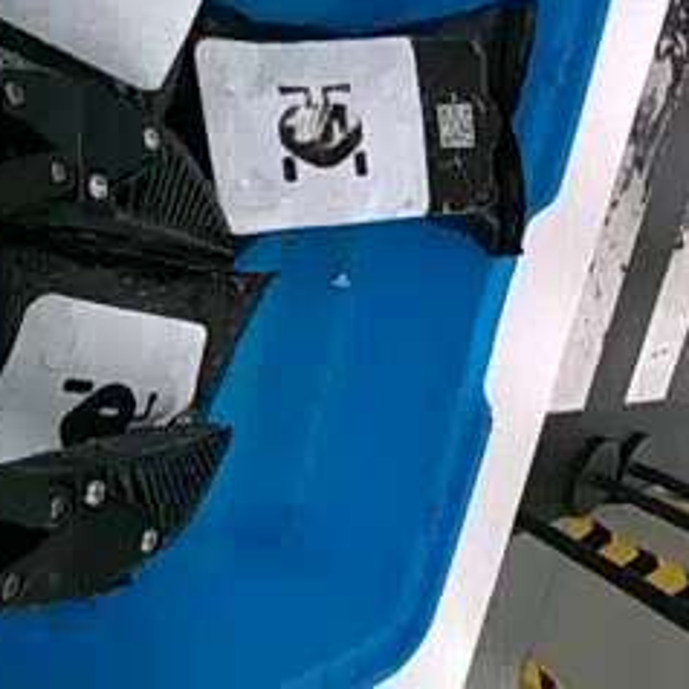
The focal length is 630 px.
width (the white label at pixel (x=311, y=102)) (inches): 2.6
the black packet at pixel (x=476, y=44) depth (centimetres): 21.2
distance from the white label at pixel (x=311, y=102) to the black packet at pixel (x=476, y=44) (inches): 2.5
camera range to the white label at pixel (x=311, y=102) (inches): 7.4
